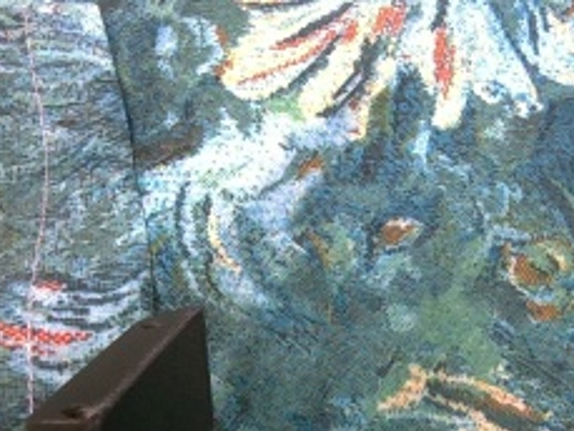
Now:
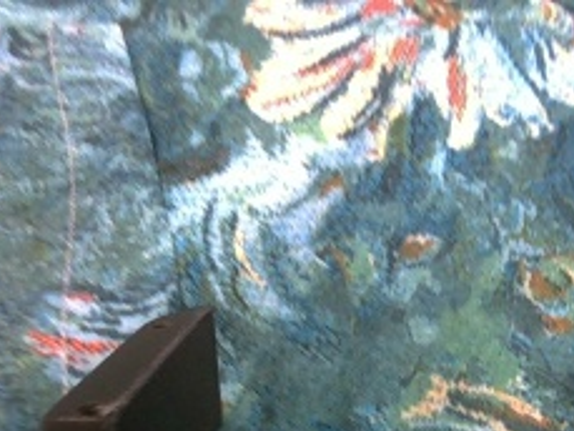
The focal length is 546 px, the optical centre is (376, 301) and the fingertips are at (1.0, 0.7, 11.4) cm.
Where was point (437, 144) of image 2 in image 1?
[421, 122]
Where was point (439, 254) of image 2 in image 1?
[420, 239]
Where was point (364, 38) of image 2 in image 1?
[347, 8]
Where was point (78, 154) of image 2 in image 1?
[53, 138]
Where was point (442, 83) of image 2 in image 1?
[428, 57]
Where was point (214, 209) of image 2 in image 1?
[186, 193]
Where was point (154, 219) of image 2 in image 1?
[127, 204]
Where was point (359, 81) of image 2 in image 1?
[340, 54]
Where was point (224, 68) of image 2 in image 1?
[200, 44]
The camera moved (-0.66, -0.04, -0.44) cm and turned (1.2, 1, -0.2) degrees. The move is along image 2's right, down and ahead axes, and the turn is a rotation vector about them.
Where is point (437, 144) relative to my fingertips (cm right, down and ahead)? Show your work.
Same point in image 1: (421, 122)
Lens distortion: small
With the camera's turn undone = (421, 122) rotated by (-1.2, -1, 0.2) degrees = (412, 135)
Shift in x = 412 - 437 = -25 px
Pixels from centre = 412 - 376 = 36 px
Depth = (focal length * move right - pixels from centre * move ahead) / shift = (546 * (-0.66) - 36 * (-0.44)) / (-25) = (-360.36 - (-15.84)) / (-25) = -344.52 / (-25) = 13.8 cm
Right of the camera = (x - centre x) * depth / focal length = (437 - 376) * 13.8 / 546 = 1.5 cm
Down from the camera = (y - centre y) * depth / focal length = (144 - 301) * 13.8 / 546 = -4.0 cm
From the fingertips = (right, down, depth) - fingertips = (1.5, -4.0, 13.8) - (1.0, 0.7, 11.4) = (0.5, -4.7, 2.4) cm
Would closing now pinch that exact spot? no
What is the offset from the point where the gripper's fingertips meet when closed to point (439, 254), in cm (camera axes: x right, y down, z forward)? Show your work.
Same point in image 1: (420, 239)
Lens distortion: small
With the camera's turn undone = (420, 239) rotated by (-1.2, -1, 0.2) degrees = (411, 251)
Shift in x = 411 - 439 = -28 px
Pixels from centre = 411 - 376 = 35 px
Depth = (focal length * move right - pixels from centre * move ahead) / shift = (546 * (-0.66) - 35 * (-0.44)) / (-28) = (-360.36 - (-15.4)) / (-28) = -344.96 / (-28) = 12.3 cm
Right of the camera = (x - centre x) * depth / focal length = (439 - 376) * 12.3 / 546 = 1.4 cm
Down from the camera = (y - centre y) * depth / focal length = (254 - 301) * 12.3 / 546 = -1.1 cm
From the fingertips = (right, down, depth) - fingertips = (1.4, -1.1, 12.3) - (1.0, 0.7, 11.4) = (0.4, -1.8, 0.9) cm
Would closing now pinch that exact spot? maybe
